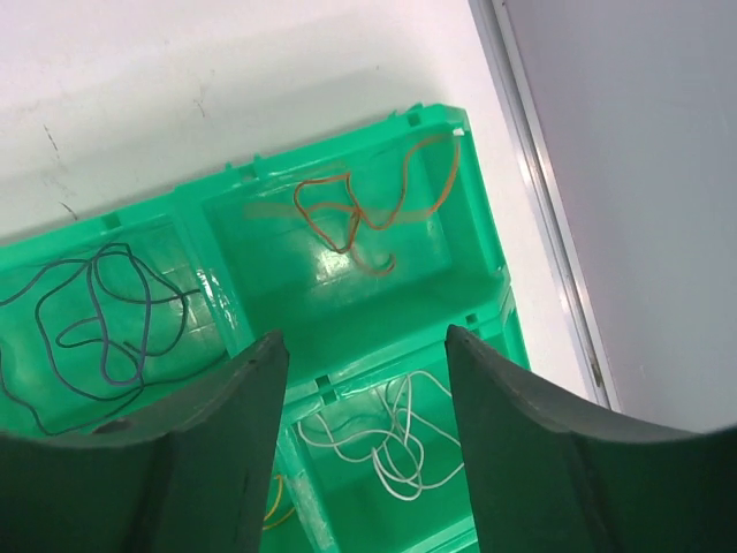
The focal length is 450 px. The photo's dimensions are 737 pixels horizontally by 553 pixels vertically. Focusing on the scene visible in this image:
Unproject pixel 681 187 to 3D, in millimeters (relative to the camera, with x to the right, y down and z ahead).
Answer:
(195, -60, 278)

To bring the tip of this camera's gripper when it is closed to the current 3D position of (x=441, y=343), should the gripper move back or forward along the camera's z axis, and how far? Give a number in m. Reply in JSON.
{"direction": "forward", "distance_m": 0.101}

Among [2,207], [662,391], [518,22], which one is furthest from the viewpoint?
[662,391]

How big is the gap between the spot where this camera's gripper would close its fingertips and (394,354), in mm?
98

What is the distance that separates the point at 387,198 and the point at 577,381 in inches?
8.92

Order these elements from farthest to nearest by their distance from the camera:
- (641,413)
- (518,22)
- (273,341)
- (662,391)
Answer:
1. (641,413)
2. (662,391)
3. (518,22)
4. (273,341)

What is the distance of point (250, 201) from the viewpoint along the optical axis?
0.29 meters

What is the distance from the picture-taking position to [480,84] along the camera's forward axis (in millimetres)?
319

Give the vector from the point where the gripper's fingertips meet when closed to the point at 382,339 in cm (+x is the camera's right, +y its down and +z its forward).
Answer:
(0.8, 1.3, 9.8)

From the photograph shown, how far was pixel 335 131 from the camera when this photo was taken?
0.30 metres

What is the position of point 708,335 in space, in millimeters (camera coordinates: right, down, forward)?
(232, 36, 305)

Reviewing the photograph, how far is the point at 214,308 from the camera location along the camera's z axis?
0.22 meters

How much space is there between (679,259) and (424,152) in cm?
18.8

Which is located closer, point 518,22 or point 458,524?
point 458,524

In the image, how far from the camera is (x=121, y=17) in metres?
0.26

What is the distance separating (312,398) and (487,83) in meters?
0.25

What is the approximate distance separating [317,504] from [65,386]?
0.18 m

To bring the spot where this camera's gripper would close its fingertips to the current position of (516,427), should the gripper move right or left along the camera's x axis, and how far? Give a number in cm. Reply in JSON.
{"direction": "right", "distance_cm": 2.8}

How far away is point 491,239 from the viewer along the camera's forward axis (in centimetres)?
28.6

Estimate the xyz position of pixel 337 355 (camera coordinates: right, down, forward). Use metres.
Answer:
(-0.017, 0.039, 0.244)

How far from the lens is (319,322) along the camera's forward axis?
0.31 m

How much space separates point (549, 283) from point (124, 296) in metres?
0.31

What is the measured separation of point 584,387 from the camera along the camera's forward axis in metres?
0.38

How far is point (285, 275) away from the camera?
30.1 centimetres

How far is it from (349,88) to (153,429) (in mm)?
274

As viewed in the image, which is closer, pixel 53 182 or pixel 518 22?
pixel 53 182

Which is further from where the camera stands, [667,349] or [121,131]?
[667,349]
